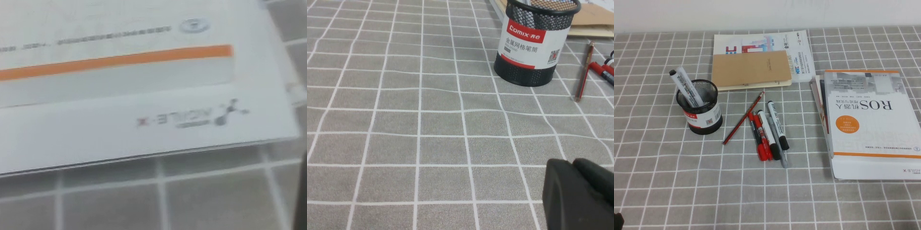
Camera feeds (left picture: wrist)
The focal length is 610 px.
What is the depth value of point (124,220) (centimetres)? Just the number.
27.7
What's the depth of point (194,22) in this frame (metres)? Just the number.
0.303
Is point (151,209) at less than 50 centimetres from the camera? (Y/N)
Y.
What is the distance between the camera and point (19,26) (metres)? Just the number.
0.321
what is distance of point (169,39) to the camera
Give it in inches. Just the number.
11.7
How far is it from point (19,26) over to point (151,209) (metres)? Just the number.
0.121
